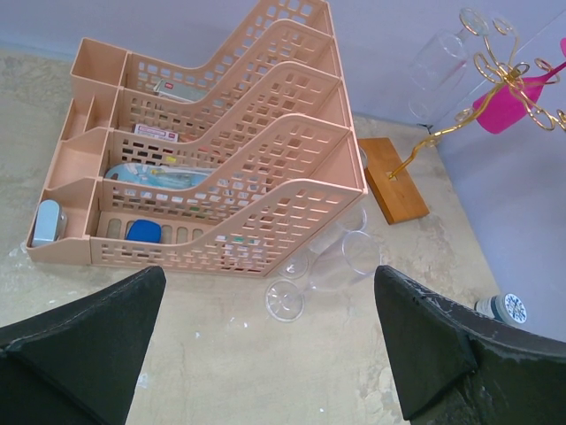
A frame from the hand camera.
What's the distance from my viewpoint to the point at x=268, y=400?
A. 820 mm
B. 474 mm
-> B
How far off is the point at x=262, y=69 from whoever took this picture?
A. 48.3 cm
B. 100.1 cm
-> A
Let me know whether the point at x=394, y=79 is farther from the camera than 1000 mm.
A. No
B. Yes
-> A
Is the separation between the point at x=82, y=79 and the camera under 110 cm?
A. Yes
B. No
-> A
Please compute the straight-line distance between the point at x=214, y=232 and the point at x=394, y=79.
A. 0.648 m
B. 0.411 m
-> A
